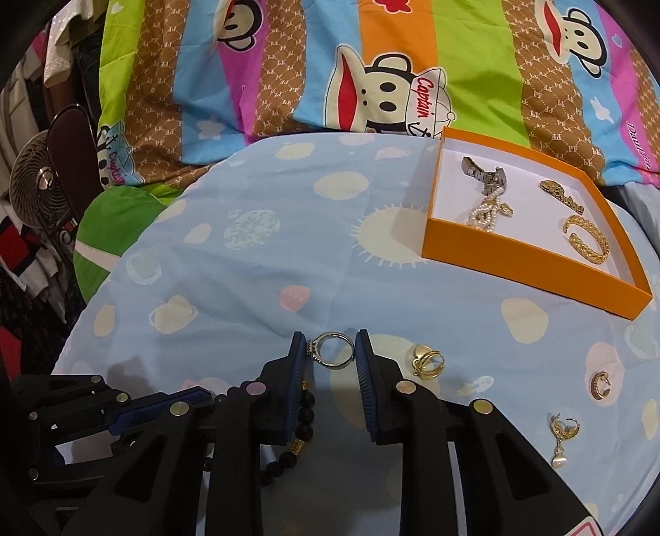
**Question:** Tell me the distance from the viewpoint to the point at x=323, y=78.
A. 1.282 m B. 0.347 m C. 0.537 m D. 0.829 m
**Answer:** B.

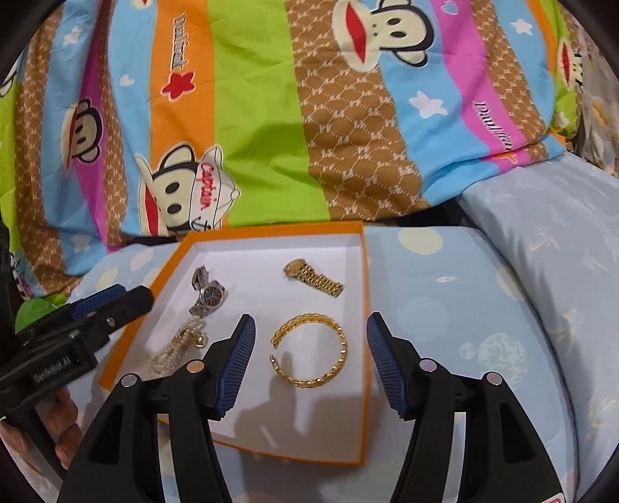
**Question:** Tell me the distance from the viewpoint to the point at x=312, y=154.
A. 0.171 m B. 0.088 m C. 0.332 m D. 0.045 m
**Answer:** C.

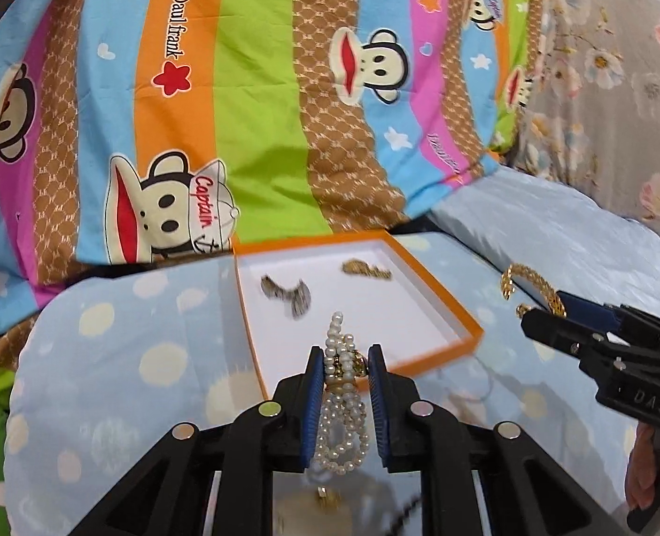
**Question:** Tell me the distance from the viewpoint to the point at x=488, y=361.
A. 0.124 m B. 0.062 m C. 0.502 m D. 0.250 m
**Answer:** D.

